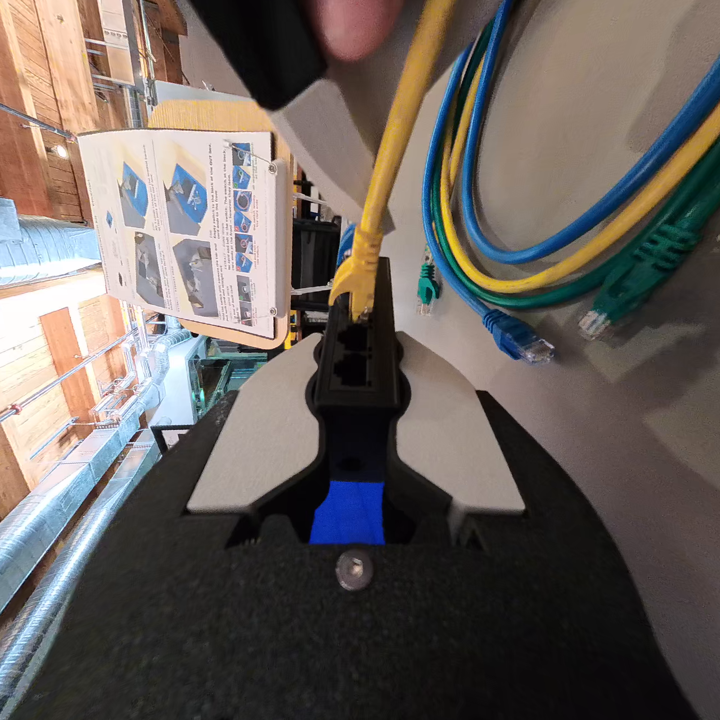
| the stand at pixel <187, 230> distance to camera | 0.48 metres |
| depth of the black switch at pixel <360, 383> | 0.09 metres |
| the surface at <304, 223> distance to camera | 1.78 metres |
